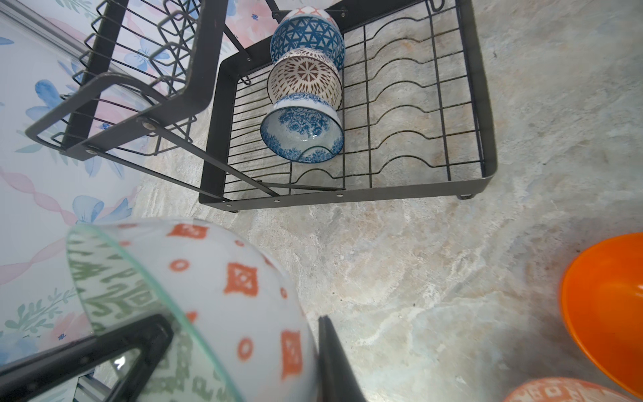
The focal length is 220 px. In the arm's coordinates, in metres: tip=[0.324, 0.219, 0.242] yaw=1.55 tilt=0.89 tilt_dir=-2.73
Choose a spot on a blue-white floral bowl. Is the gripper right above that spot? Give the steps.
Blue-white floral bowl: pixel (303, 132)
Where the gripper would land: (384, 296)
Gap right in the picture ≈ -0.094 m
Gap up in the picture ≈ 0.233 m
Picture right, in the arm's axes = (cos(yaw), sin(yaw)) = (cos(1.55), sin(1.55)) = (0.021, 1.000)
Picture up, in the arm's axes = (-sin(yaw), cos(yaw)) = (-1.000, 0.021)
Move = gap right × picture right + gap up × picture up = -0.094 × (0.021, 1.000) + 0.233 × (-1.000, 0.021) = (-0.235, -0.089) m
Target = tip + move = (0.324, 0.219) + (-0.235, -0.089) = (0.089, 0.130) m
Length of the move = √((-0.235)² + (-0.089)²) = 0.251 m
Lined up (within 0.02 m)? 0.251 ≥ 0.02, so no
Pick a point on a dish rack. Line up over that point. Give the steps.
Dish rack: pixel (487, 121)
Where the gripper would land: (384, 296)
Gap right in the picture ≈ 0.127 m
Gap up in the picture ≈ 0.161 m
Picture right, in the arm's axes = (cos(yaw), sin(yaw)) = (cos(1.55), sin(1.55)) = (0.021, 1.000)
Picture up, in the arm's axes = (-sin(yaw), cos(yaw)) = (-1.000, 0.021)
Move = gap right × picture right + gap up × picture up = 0.127 × (0.021, 1.000) + 0.161 × (-1.000, 0.021) = (-0.158, 0.130) m
Target = tip + move = (0.324, 0.219) + (-0.158, 0.130) = (0.166, 0.349) m
Length of the move = √((-0.158)² + 0.130²) = 0.205 m
Already lined up (within 0.02 m)? 0.205 ≥ 0.02, so no
